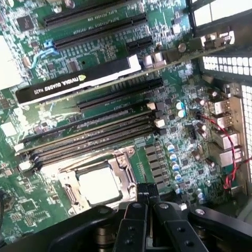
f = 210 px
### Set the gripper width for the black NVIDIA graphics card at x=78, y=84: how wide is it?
1.1 cm.

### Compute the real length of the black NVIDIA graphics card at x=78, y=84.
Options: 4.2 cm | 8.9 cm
8.9 cm

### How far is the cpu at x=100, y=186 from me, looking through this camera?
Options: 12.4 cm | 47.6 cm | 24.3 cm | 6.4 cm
24.3 cm

